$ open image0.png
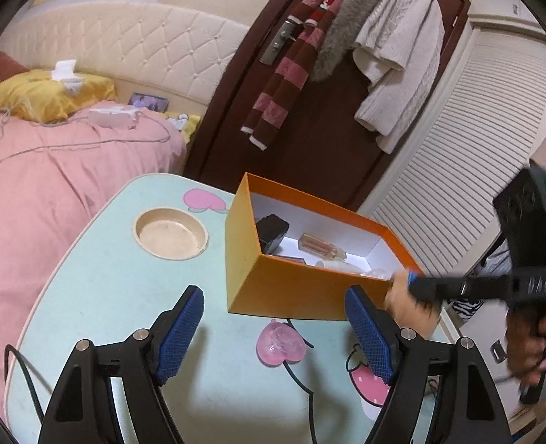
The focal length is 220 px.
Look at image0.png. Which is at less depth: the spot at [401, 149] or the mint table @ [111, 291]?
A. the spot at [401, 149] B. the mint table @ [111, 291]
B.
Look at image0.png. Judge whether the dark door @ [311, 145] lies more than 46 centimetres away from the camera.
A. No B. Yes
B.
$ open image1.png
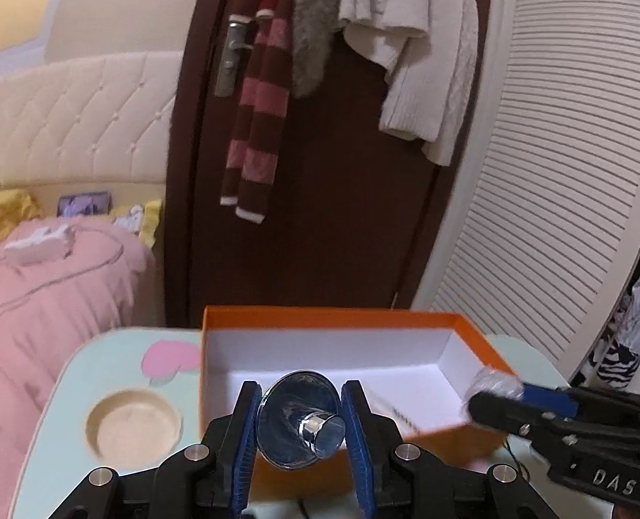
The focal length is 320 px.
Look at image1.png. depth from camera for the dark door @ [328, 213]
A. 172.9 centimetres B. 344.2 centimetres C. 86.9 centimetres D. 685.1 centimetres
C.
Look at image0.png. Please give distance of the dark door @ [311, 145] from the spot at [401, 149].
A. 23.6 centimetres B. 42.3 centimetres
B.
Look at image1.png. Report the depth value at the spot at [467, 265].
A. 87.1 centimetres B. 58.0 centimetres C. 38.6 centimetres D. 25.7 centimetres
A.
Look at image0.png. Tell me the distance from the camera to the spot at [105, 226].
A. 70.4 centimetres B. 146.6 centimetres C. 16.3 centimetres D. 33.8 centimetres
C.
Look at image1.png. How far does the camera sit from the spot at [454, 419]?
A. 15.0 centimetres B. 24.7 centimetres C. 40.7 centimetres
B.
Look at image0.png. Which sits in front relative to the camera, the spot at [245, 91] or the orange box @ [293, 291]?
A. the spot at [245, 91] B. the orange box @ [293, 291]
B.
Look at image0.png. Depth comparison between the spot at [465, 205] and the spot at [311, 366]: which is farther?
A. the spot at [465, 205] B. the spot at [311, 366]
A.
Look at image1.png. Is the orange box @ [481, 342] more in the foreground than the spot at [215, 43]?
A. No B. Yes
B.
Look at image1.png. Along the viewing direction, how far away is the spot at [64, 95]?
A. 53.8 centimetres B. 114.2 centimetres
A.
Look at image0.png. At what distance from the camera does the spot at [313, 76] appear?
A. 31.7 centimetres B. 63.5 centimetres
B.
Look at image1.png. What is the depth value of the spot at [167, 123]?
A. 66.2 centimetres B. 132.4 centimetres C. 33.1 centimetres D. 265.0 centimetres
A.
